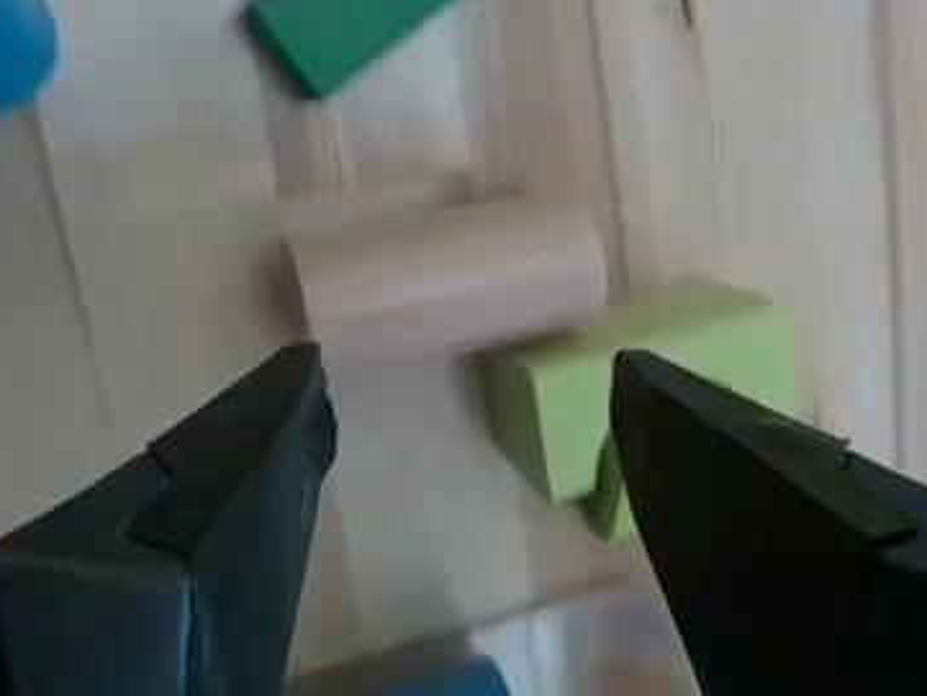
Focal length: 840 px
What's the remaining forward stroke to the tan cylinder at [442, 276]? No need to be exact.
Looks like 2 inches.
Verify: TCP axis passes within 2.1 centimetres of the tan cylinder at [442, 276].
yes
